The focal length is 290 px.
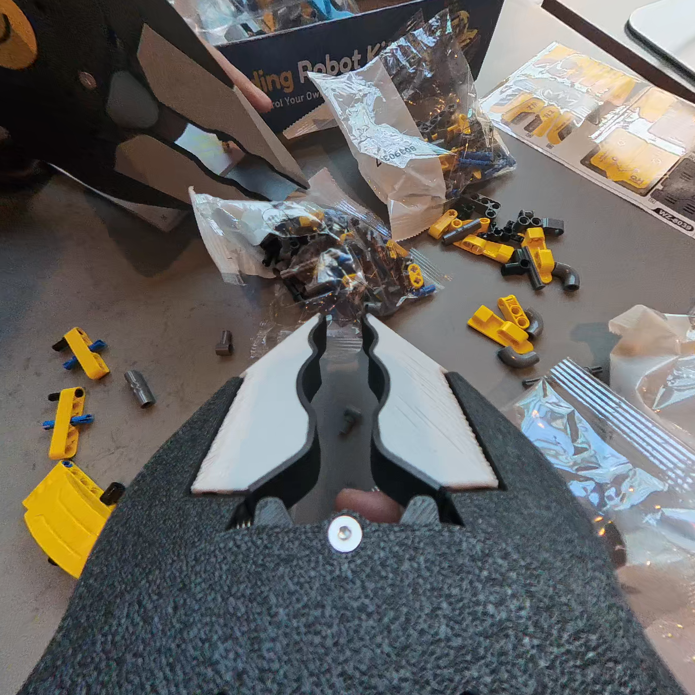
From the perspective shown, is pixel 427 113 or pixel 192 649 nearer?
pixel 192 649

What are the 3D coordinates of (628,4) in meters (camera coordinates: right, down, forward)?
(0.278, -0.339, 0.288)

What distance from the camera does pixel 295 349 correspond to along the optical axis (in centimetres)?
10.8

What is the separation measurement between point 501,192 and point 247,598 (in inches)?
10.34

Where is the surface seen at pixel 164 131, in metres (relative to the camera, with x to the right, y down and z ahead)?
(-0.105, -0.124, 0.168)

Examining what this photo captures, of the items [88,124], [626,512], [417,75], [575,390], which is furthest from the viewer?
[417,75]

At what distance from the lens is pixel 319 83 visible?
19.1 centimetres

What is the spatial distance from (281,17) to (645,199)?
0.300 m

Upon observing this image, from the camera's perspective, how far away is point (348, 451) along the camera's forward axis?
0.159 m

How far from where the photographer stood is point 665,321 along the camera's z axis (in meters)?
0.148

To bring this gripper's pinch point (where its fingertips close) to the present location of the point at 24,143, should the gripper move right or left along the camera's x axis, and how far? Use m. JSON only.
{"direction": "left", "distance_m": 0.154}

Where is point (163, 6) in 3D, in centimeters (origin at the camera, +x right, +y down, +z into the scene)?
(-8.3, -15.4, 13.1)

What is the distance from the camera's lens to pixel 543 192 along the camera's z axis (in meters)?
0.213

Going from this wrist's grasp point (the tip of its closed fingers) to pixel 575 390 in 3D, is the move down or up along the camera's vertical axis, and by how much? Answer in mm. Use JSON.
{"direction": "down", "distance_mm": 32}

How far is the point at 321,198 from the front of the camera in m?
0.214

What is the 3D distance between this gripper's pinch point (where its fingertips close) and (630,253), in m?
0.198

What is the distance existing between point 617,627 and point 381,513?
0.352 feet

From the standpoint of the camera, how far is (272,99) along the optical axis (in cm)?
22.2

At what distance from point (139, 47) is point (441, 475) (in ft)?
0.713

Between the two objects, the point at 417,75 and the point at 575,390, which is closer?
the point at 575,390

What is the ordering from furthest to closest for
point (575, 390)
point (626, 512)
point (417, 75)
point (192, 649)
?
point (417, 75), point (575, 390), point (626, 512), point (192, 649)

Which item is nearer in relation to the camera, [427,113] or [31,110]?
[31,110]

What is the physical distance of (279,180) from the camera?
0.747 feet

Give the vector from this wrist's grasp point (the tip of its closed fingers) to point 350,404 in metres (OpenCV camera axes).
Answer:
(0.002, 0.047, 0.015)

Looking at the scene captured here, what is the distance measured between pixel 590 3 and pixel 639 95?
0.142 m

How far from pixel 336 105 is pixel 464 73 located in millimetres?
82

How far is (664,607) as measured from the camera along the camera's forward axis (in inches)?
3.72
